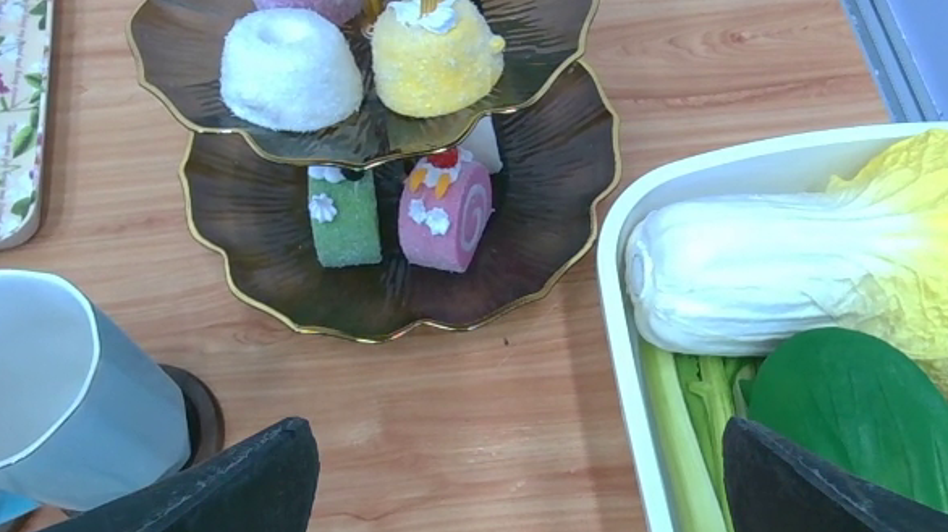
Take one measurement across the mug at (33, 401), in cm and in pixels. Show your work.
Physical span ≈ 8.3 cm
Endpoints: (11, 493), (63, 278)
Span in pixels = sqrt((63 - 11)^2 + (493 - 278)^2) = 221 px
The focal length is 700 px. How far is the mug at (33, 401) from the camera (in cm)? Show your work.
Depth = focal length * physical span / span in pixels = 700 * 8.3 / 221 = 26.3 cm
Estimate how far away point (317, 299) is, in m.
0.374
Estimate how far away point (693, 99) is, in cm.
46.2
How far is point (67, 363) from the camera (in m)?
0.295
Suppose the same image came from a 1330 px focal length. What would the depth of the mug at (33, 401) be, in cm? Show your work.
Depth = focal length * physical span / span in pixels = 1330 * 8.3 / 221 = 50.0 cm
